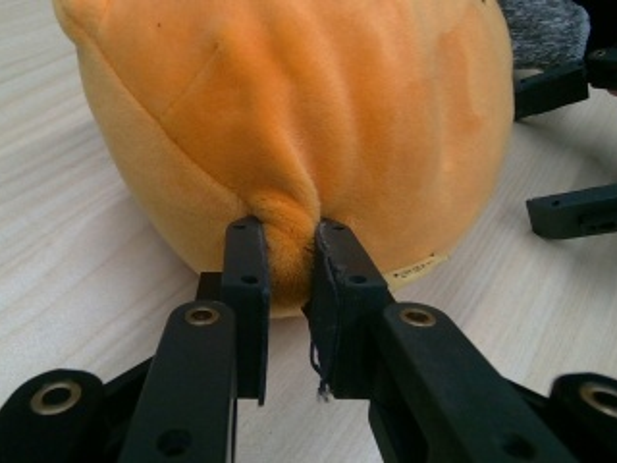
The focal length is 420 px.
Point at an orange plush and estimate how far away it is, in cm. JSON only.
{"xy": [292, 110], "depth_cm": 8.9}
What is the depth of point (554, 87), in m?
0.241
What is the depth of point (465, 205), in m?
0.116
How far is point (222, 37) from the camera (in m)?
0.087
